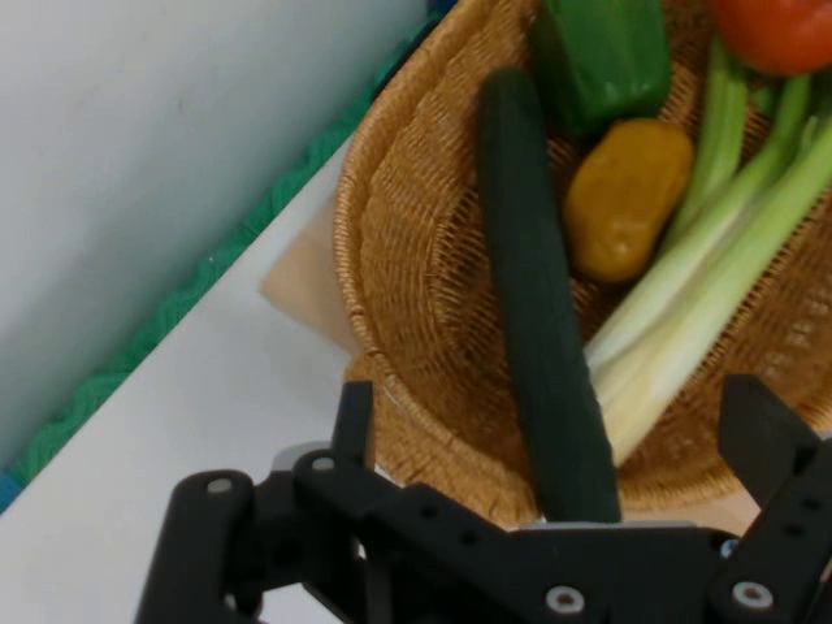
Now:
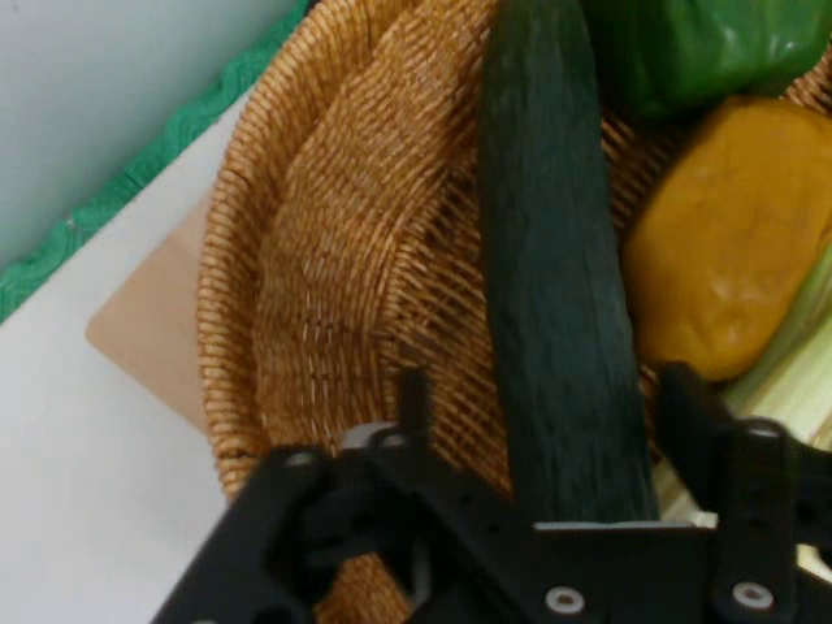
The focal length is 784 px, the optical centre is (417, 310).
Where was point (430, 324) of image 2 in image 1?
[459, 267]
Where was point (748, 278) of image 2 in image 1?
[627, 215]
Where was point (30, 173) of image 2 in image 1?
[186, 225]
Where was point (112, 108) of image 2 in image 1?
[237, 177]
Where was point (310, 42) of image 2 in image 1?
[380, 109]
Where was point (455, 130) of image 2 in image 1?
[465, 155]
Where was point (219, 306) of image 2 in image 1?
[344, 244]
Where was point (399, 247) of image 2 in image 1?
[437, 225]
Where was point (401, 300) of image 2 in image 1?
[440, 255]
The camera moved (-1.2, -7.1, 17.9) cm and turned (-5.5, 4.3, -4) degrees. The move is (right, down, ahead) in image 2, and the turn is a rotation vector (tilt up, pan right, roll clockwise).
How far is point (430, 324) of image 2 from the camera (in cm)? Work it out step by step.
In image 1: (459, 267)
Lens distortion: small
Corrected for the turn = (459, 267) rotated by (5.5, -4.3, 4) degrees = (406, 192)
Shift in y = 192 - 324 = -132 px
Pixels from centre = 192 - 310 = -118 px
Depth = (focal length * move down - pixels from centre * move ahead) / shift = (784 * (-7.1) - (-118) * 17.9) / (-132) = (-5566.4 - (-2112.2)) / (-132) = -3454.2 / (-132) = 26.2 cm
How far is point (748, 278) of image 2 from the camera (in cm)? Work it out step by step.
In image 1: (627, 215)
Lens distortion: small
Corrected for the turn = (627, 215) rotated by (5.5, -4.3, 4) degrees = (576, 153)
Shift in x = 576 - 748 = -172 px
Pixels from centre = 576 - 417 = 159 px
Depth = (focal length * move right - pixels from centre * move ahead) / shift = (784 * (-1.2) - 159 * 17.9) / (-172) = (-940.8 - 2846.1) / (-172) = -3786.9 / (-172) = 22.0 cm
